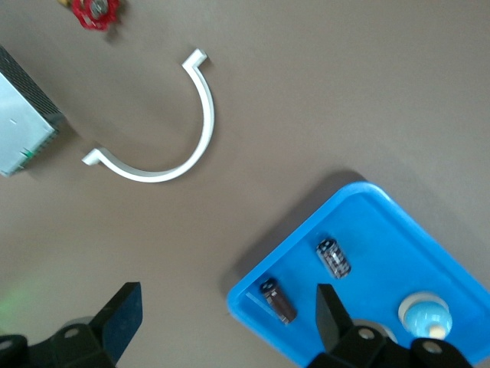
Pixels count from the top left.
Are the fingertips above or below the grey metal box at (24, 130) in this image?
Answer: In the image, the fingertips are below the grey metal box at (24, 130).
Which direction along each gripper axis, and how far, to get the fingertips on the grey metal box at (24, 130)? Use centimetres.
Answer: It's 25.1 centimetres left, 11.2 centimetres up and 19.0 centimetres forward.
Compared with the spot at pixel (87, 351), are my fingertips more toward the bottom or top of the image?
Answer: The fingertips are nearer the top of the image than the spot at pixel (87, 351).
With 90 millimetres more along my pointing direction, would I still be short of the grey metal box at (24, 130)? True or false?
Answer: true
